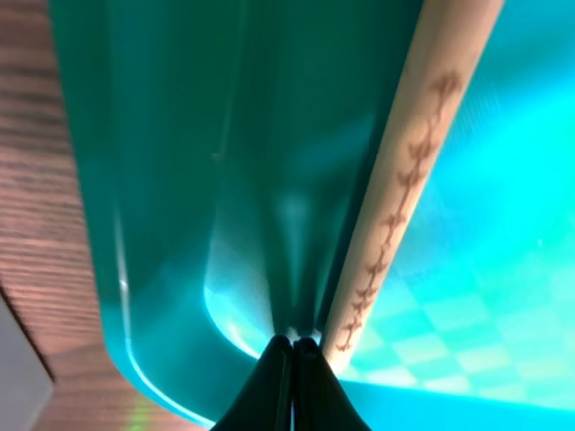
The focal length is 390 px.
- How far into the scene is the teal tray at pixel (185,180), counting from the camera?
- Roughly 2.7 in
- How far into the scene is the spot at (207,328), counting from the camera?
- Roughly 3.8 in
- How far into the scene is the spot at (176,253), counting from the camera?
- Roughly 3.1 in
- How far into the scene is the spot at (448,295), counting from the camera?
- Roughly 3.5 in
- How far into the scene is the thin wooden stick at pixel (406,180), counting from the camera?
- Roughly 2.6 in
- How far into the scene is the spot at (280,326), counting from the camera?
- Roughly 3.8 in
